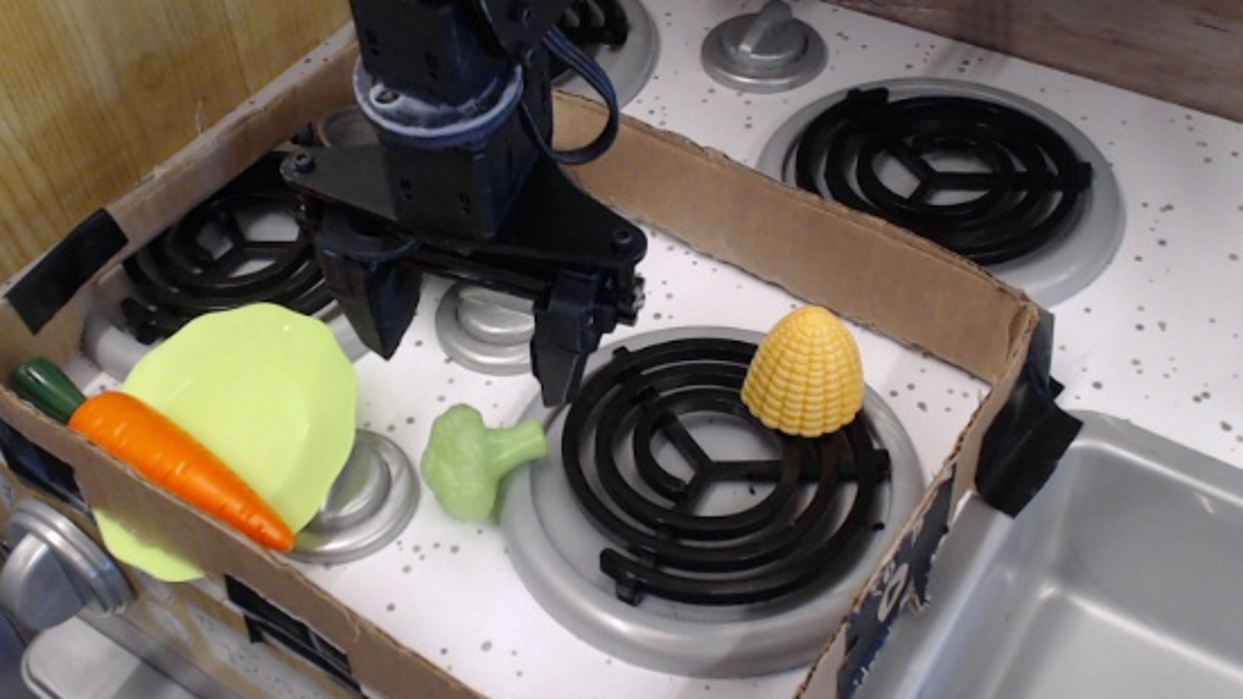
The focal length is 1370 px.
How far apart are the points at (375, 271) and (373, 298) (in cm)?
0.8
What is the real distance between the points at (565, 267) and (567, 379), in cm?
3.8
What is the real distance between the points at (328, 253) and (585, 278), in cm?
7.3
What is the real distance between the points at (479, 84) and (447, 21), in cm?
2.4
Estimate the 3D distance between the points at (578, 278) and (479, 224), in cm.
3.1
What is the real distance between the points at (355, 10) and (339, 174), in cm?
7.1
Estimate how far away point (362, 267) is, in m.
0.376
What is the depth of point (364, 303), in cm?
38.8
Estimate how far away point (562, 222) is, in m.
0.353
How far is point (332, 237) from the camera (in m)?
0.373
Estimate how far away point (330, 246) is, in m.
0.373
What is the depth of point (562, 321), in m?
0.358
